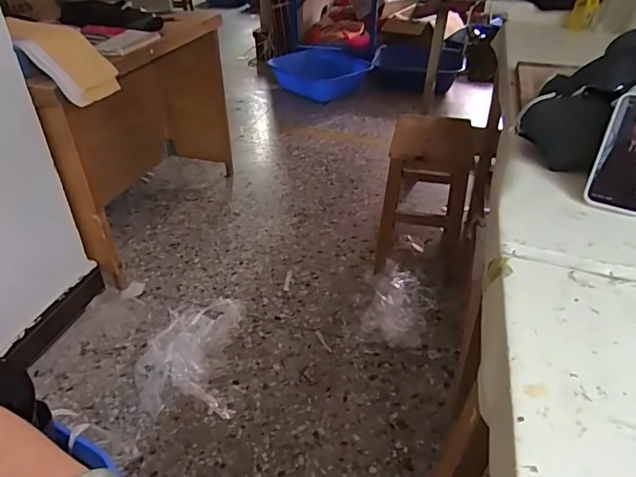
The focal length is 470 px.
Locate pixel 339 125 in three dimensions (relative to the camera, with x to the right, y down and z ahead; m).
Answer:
(0.125, -0.663, 2.788)

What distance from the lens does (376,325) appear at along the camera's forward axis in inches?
56.73

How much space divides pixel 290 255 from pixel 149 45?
0.837 metres

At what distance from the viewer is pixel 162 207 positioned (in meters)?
2.013

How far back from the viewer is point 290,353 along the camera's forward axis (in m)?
1.364

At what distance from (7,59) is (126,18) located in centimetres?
68.5

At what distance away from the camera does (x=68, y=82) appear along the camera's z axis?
113.5 centimetres

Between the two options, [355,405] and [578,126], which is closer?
[578,126]

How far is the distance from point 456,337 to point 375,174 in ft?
3.346

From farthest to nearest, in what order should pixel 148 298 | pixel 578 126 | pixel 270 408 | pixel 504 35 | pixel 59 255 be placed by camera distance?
pixel 504 35
pixel 148 298
pixel 59 255
pixel 270 408
pixel 578 126

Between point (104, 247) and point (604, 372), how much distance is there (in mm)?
1403

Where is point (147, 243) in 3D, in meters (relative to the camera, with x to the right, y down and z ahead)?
(-0.659, 0.020, 1.807)

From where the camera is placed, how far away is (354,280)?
1.634 meters

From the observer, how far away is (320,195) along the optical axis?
2160mm

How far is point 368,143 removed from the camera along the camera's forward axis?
102.22 inches

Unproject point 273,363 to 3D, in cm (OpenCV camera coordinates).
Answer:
(-12.7, 35.6, 134.1)

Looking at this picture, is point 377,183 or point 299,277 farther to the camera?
point 377,183

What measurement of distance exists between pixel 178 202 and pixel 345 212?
735 mm

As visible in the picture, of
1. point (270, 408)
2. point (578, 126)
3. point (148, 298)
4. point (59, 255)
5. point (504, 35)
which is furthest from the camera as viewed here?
point (504, 35)

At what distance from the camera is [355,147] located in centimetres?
252.6

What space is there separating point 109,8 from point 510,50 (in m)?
1.459

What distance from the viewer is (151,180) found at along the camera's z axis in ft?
7.133
